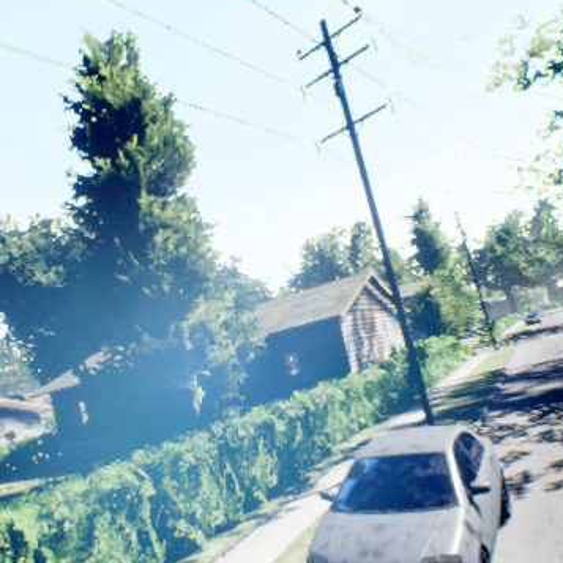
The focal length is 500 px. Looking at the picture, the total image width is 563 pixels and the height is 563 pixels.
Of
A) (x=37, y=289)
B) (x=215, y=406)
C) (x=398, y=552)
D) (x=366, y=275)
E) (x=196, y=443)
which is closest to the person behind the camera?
(x=398, y=552)

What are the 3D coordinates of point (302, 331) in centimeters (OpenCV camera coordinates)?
(85, 244, 2365)

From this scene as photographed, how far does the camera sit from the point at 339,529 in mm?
6050

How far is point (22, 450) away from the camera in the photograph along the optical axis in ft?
104

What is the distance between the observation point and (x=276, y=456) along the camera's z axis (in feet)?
42.9

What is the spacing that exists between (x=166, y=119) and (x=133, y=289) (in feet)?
32.0

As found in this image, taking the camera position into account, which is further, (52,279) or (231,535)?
(52,279)

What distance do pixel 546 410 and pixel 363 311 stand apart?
11622mm

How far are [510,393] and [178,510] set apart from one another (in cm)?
1561

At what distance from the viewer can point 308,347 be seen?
23495mm

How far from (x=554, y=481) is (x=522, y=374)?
1709 cm

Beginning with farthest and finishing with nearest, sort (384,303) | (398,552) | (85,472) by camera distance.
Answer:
(384,303) > (85,472) > (398,552)

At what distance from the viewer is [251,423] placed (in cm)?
1205

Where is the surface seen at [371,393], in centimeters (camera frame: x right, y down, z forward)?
(345, 450, 2019)

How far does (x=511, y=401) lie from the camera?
18.5 metres

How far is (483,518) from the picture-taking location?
20.3ft

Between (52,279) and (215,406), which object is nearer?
(215,406)

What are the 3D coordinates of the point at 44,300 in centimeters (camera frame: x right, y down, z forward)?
(-2148, 180, 4350)

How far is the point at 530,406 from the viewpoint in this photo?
16931 millimetres

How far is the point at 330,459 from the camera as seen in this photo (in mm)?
14953

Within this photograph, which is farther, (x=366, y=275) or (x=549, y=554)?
(x=366, y=275)

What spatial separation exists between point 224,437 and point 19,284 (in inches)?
1552

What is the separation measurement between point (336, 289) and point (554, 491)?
58.3 ft
